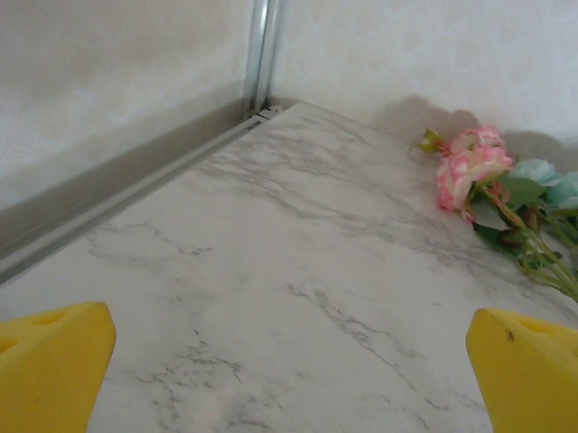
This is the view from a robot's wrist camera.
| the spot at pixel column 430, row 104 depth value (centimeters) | 45.1 |
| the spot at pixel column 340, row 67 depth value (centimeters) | 47.9 |
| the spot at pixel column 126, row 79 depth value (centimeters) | 32.2 |
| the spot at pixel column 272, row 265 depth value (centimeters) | 25.9 |
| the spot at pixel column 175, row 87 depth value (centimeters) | 38.8 |
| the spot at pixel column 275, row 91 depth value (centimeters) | 54.1 |
